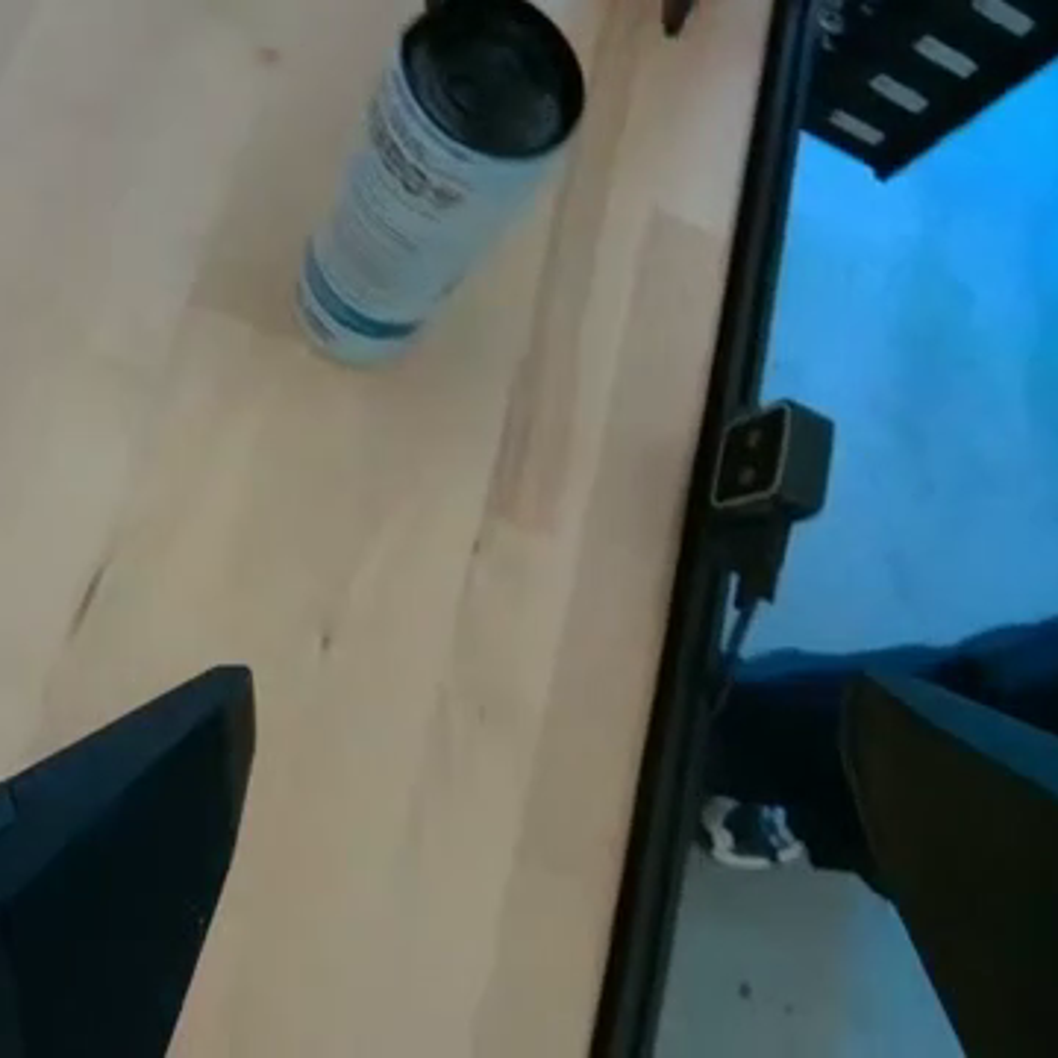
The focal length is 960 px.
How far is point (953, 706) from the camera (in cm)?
9.1
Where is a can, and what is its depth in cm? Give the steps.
Pixel: (477, 107)
Opposite edges: (362, 138), (505, 226)
Size in pixels = sqrt((505 - 362)^2 + (226 - 138)^2) = 168 px
Actual size: about 5.0 cm
Depth = focal length * actual size / size in pixels = 960 * 5.0 / 168 = 28.6 cm
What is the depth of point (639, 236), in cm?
46.5
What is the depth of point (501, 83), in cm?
26.5
